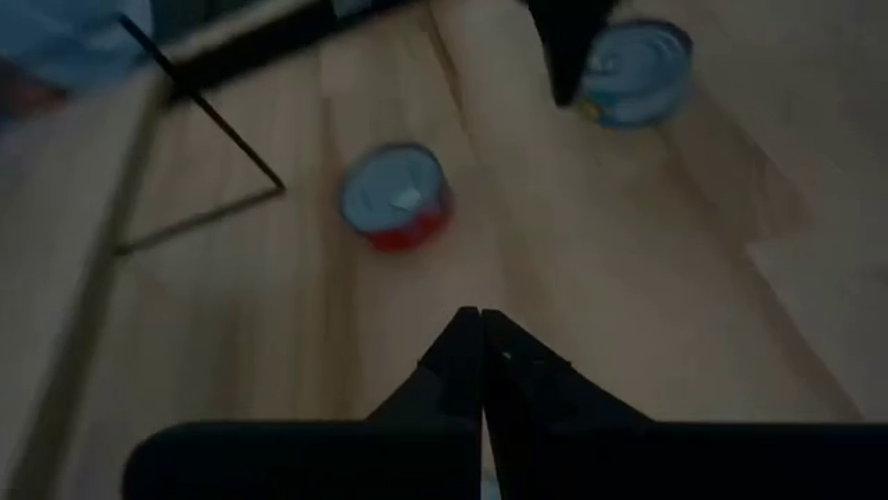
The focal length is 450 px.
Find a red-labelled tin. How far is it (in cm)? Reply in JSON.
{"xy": [396, 196], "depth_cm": 33.6}
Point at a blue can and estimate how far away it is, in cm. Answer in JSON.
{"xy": [636, 74], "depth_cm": 32.7}
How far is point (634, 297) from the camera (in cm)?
27.3
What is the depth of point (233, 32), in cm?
62.0
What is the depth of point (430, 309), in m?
0.312
